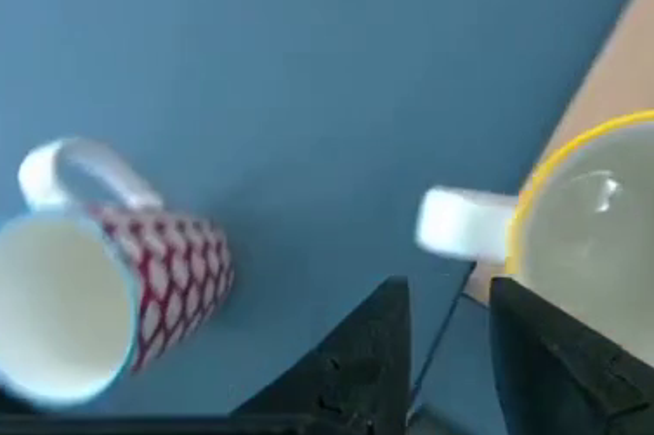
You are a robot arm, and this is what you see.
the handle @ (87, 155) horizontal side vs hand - left
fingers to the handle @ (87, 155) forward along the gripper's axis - 16.3 centimeters
